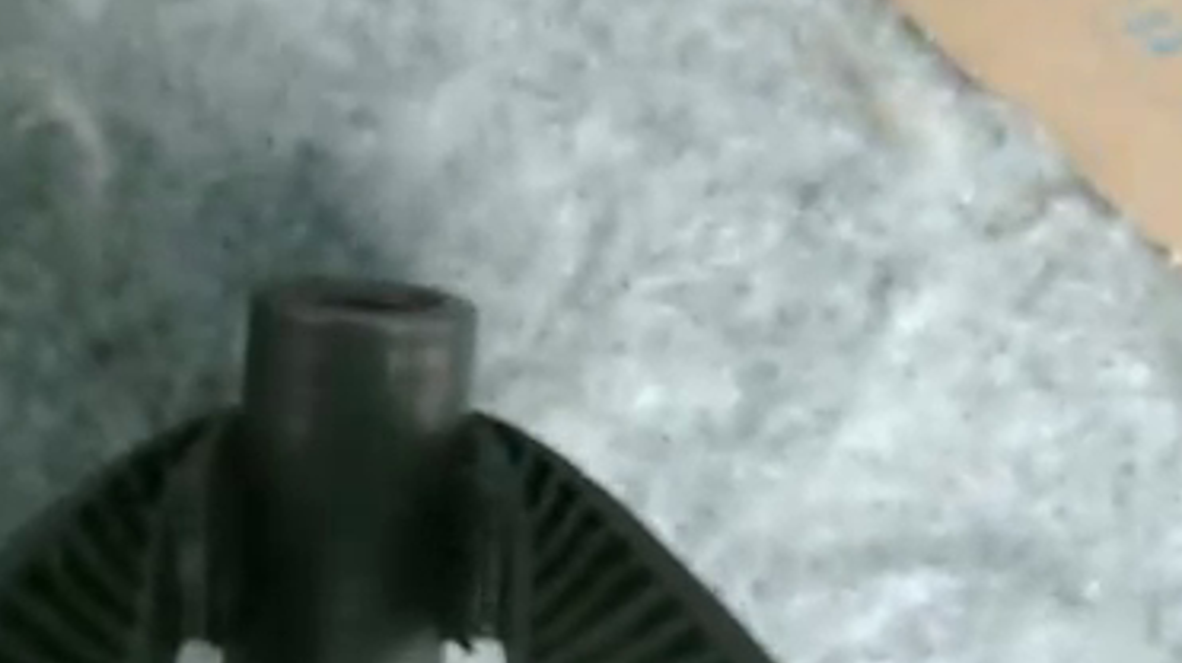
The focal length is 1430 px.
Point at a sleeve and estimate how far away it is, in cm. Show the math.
Position in the image: (358, 358)
Edges: (208, 516), (469, 516)
Span in the image = 469 - 208 = 261 px
Physical span ≈ 2.0 cm
Distance = focal length * physical span / span in the image = 1430 * 2.0 / 261 = 11.0 cm
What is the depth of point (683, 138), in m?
0.141
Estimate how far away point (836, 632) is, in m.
0.136
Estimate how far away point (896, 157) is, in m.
0.145
